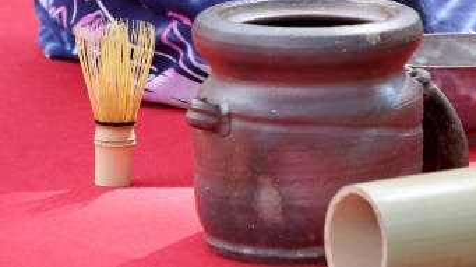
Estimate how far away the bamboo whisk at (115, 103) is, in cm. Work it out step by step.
Edges: (115, 20), (115, 188)
Physical size ≈ 11.1 cm
Size in pixels = 188 − 20 = 168 px
Focal length ≈ 5850 px
Distance = focal length × physical size ÷ size in pixels = 5850 × 11.1 ÷ 168 = 386.5 cm
